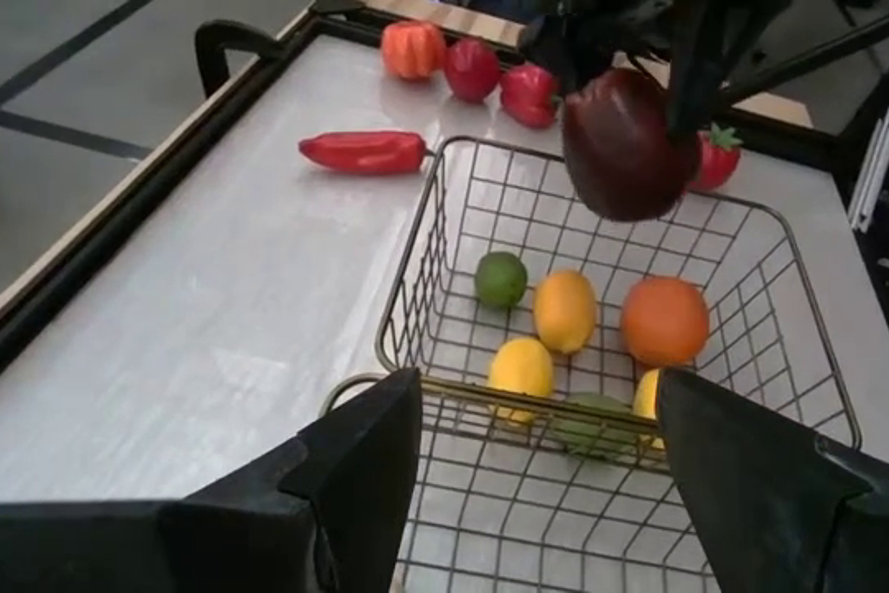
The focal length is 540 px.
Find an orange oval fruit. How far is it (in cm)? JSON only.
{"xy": [662, 312], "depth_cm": 42.3}
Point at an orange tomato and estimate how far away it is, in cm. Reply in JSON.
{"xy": [414, 42], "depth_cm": 63.7}
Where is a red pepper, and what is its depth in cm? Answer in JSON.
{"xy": [366, 154], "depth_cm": 53.5}
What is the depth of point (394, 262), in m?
0.49
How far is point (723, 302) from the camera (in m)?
0.53
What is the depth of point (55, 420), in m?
0.35
